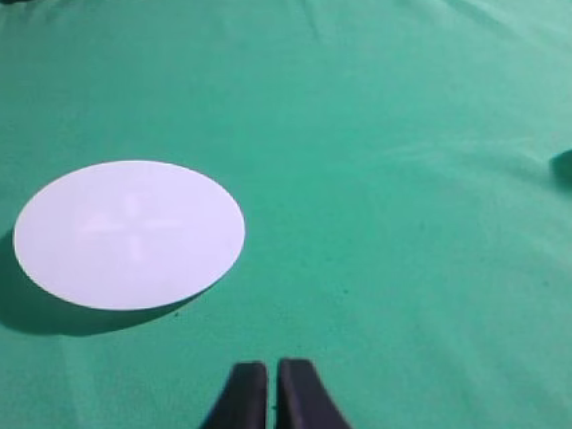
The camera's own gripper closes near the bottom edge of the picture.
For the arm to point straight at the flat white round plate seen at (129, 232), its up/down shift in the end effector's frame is 4.9cm down.
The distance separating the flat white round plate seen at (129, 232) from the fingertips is 23.8cm.
